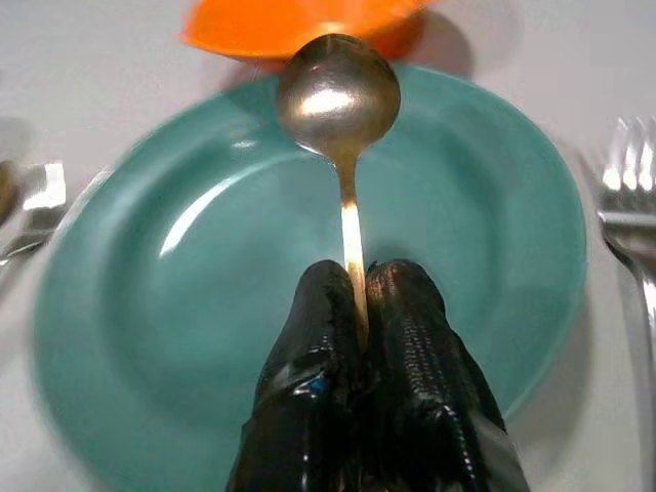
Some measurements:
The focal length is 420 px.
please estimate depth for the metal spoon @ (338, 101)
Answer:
Around 12.9 cm.
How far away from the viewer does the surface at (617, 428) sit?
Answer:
Around 13.0 cm.
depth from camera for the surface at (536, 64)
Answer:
Around 25.4 cm.
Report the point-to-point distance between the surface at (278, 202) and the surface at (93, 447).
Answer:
Around 12.9 cm.
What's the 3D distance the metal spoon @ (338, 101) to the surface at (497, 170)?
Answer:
Around 7.8 cm.
